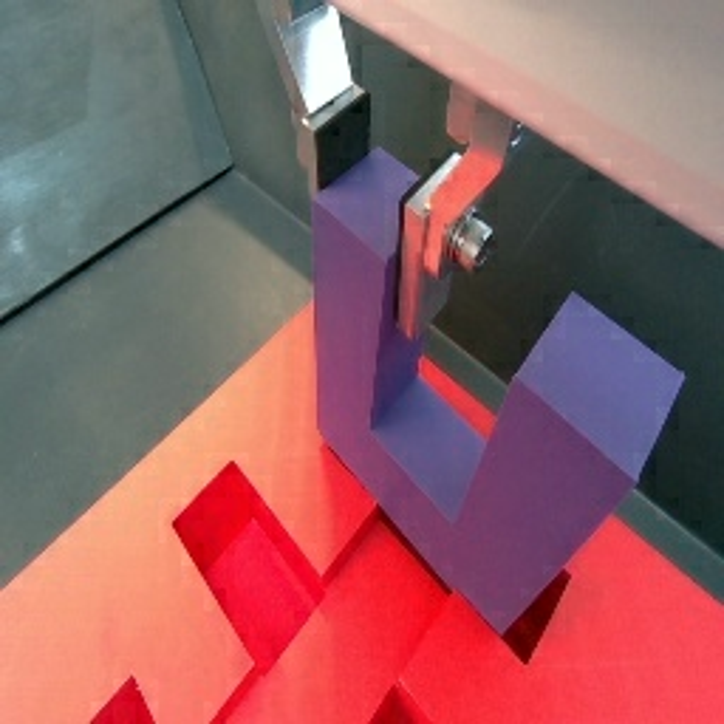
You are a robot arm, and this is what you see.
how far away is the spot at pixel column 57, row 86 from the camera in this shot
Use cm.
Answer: 37.0 centimeters
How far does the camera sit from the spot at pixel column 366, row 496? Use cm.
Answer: 19.4 centimeters
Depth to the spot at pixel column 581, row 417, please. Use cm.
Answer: 10.1 centimeters
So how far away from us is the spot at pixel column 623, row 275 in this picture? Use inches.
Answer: 8.8 inches
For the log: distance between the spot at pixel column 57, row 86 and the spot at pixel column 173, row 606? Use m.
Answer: 0.363 meters
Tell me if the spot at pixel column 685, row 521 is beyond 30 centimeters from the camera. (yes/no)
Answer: no
